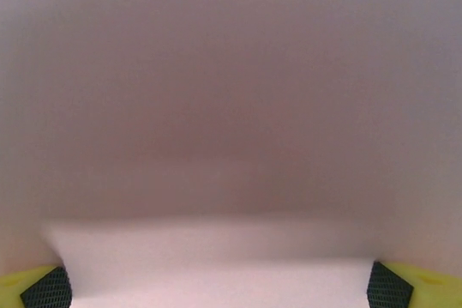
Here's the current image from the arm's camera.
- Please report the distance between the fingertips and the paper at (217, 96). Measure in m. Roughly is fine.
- I'd put it at 0.05 m.
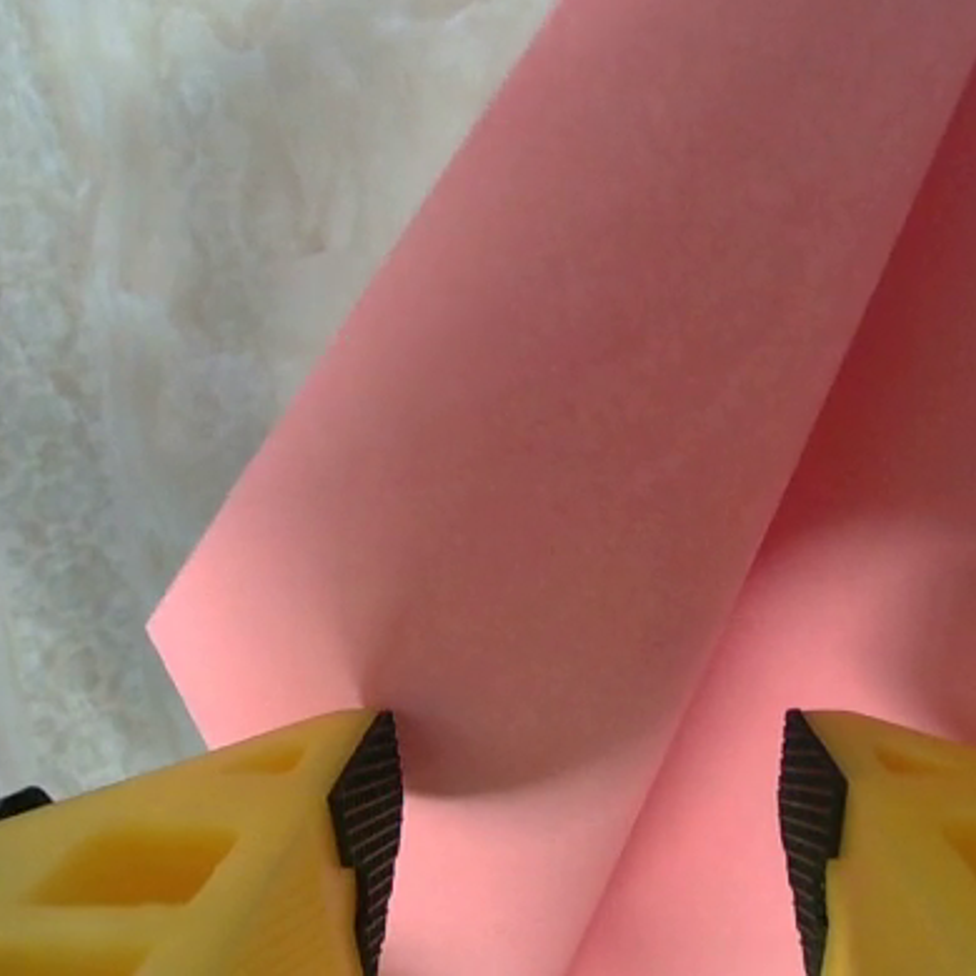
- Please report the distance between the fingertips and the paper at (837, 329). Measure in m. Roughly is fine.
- I'd put it at 0.05 m.
